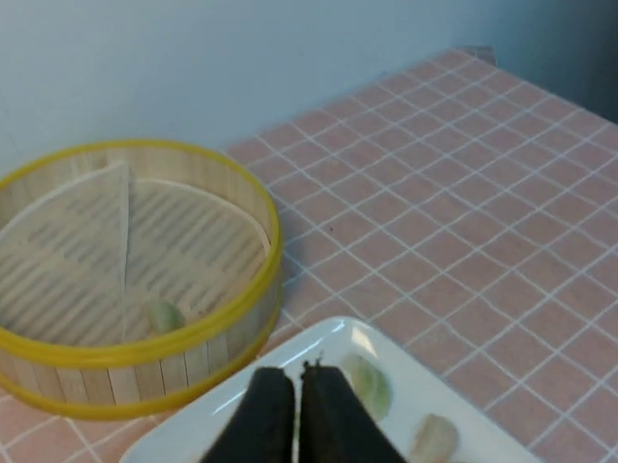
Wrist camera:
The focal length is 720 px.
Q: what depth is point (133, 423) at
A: It's roughly 53 centimeters from the lens.
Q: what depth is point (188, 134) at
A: It's roughly 75 centimeters from the lens.
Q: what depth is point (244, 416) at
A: It's roughly 10 centimeters from the lens.
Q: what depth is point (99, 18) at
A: It's roughly 61 centimeters from the lens.
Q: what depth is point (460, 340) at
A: It's roughly 60 centimeters from the lens.
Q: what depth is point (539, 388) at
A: It's roughly 57 centimeters from the lens.
